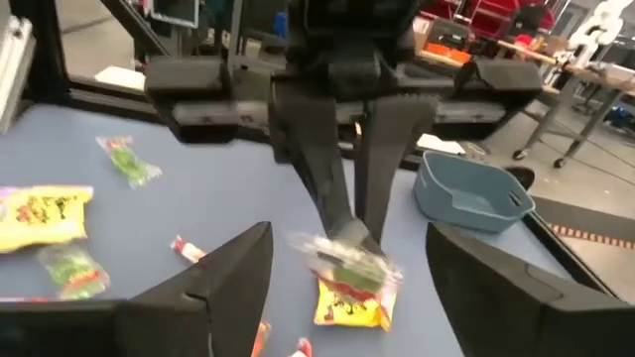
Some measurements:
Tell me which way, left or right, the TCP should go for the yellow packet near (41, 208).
Left.
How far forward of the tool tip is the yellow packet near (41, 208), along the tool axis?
~147 mm.
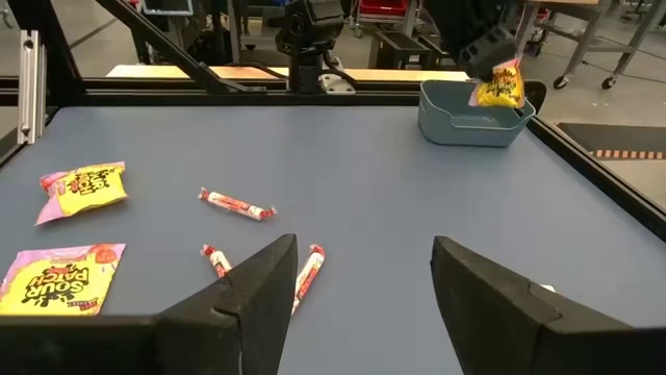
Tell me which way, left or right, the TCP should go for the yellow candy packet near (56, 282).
Left.
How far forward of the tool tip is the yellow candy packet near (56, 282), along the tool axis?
~121 mm.
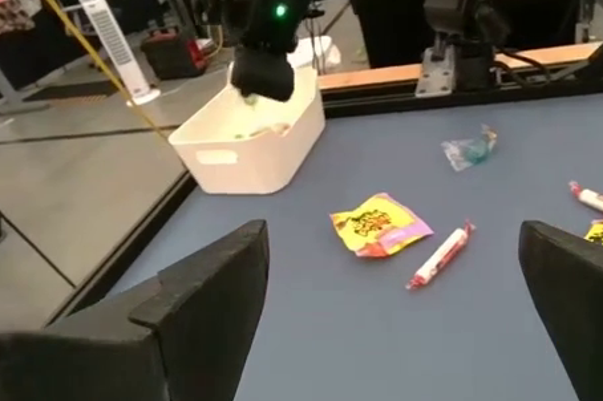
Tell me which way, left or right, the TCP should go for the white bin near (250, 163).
Left.
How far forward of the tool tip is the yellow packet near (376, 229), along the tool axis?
~267 mm.
